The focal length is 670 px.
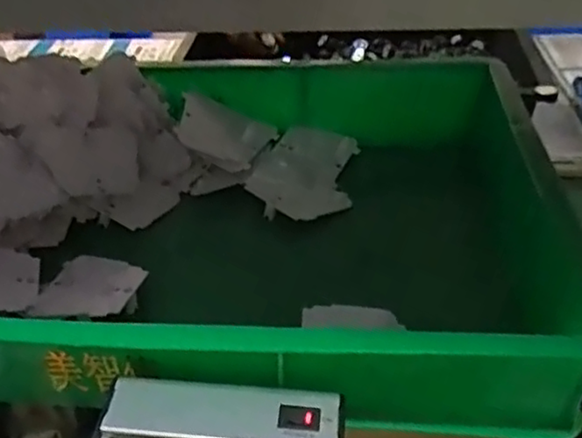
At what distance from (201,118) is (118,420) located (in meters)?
0.332

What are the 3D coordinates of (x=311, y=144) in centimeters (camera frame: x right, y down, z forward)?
(1.6, -6.5, 61.8)

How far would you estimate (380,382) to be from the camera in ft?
1.252

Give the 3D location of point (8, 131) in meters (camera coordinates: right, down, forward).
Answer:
(-0.227, -0.071, 0.532)

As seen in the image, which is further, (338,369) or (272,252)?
(272,252)

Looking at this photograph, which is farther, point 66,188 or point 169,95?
point 169,95

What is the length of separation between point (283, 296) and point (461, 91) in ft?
0.763

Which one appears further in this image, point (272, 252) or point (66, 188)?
point (272, 252)

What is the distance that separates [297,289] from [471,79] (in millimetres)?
230

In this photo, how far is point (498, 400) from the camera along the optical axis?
379mm

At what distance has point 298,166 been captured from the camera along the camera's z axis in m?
0.596

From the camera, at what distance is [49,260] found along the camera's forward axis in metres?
0.487

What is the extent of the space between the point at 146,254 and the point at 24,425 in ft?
0.552

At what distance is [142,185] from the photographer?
1.841 ft

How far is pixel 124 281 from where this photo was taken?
0.468 meters

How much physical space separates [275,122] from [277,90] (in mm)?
31

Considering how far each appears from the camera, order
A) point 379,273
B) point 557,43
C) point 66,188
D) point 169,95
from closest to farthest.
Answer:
1. point 66,188
2. point 379,273
3. point 169,95
4. point 557,43

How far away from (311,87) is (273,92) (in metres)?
0.035

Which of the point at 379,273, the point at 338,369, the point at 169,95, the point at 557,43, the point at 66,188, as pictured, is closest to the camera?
the point at 338,369

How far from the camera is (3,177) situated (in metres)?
0.495

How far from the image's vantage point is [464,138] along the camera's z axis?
60.7 centimetres

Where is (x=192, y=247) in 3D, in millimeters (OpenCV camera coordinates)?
(-84, 24, 562)

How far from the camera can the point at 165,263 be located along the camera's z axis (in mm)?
549
